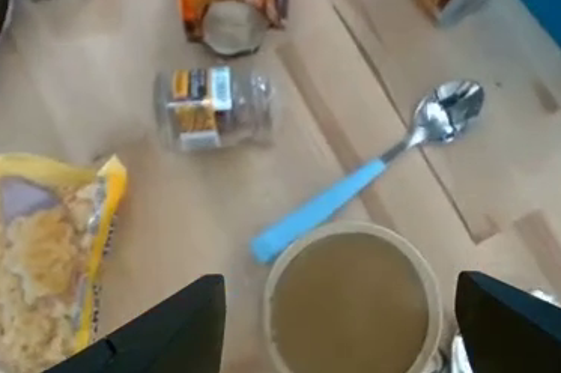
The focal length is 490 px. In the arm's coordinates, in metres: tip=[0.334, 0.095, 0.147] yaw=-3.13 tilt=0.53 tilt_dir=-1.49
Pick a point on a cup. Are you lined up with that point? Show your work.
Cup: at (352, 312)
Spot straight below the gripper: (345, 300)
Error right in the image ~ 0.002 m
Error up in the image ~ -0.004 m
Image right, in the arm's axes = (cos(yaw), sin(yaw)) = (cos(-3.13), sin(-3.13)) = (-1.000, -0.012)
Image up, in the arm's axes = (-sin(yaw), cos(yaw)) = (0.012, -1.000)
Move = error right * image right + error up * image up = 0.002 * (-1.000, -0.012) + (-0.004) * (0.012, -1.000) = (-0.002, 0.004) m
Target = tip + move = (0.334, 0.095) + (-0.002, 0.004) = (0.332, 0.099) m
Distance to move = sqrt((-0.002)**2 + 0.004**2) = 0.004 m
Lined up (within 0.02 m)? 0.004 < 0.02, so yes
